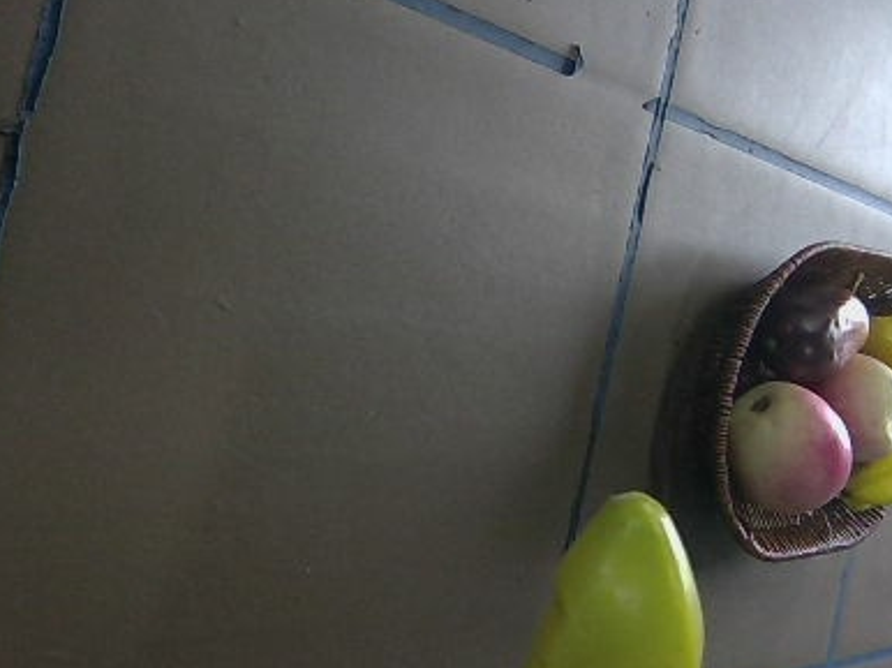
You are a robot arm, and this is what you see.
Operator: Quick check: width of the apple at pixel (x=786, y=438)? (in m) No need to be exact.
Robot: 0.08 m
